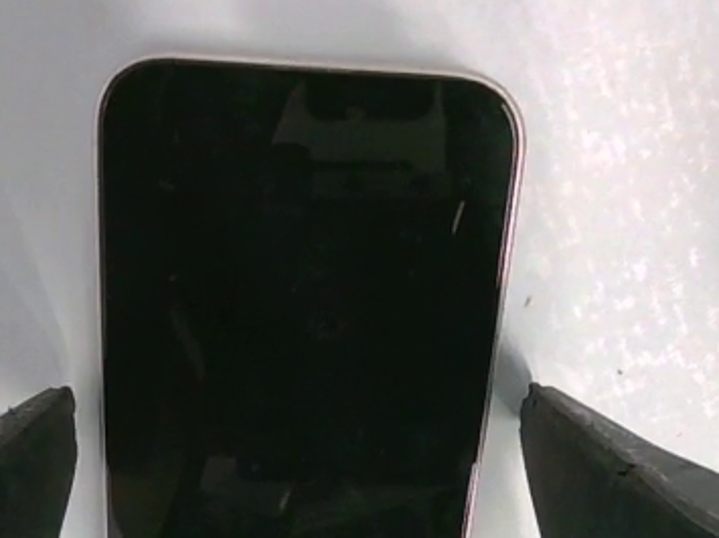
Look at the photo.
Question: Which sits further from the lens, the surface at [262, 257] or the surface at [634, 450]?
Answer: The surface at [262, 257].

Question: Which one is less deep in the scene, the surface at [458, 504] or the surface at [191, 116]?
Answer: The surface at [191, 116].

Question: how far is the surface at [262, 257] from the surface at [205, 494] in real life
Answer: 48 millimeters.

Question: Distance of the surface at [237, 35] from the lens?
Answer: 129 millimeters.

